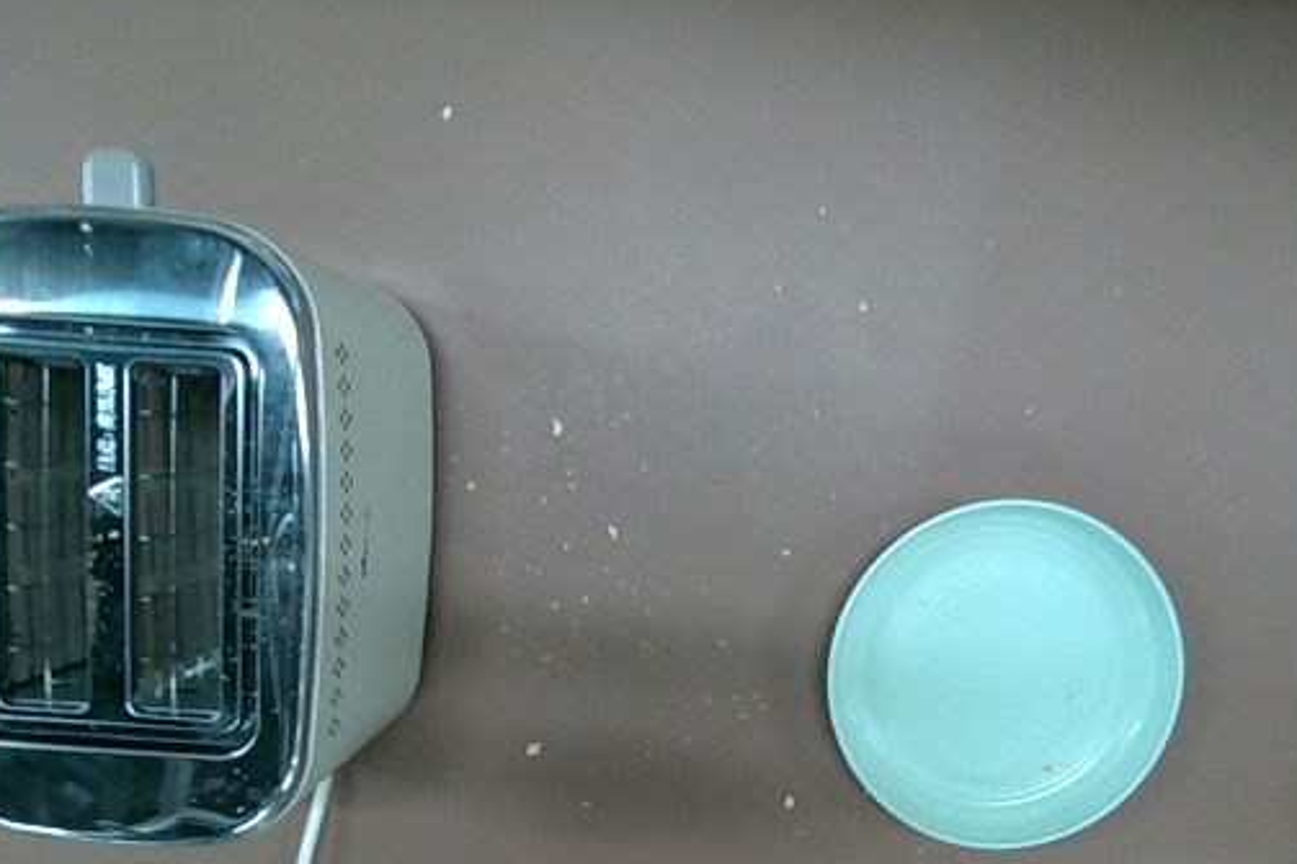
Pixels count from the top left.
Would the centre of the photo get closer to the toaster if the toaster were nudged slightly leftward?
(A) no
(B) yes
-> A
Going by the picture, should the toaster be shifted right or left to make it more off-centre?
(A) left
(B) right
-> A
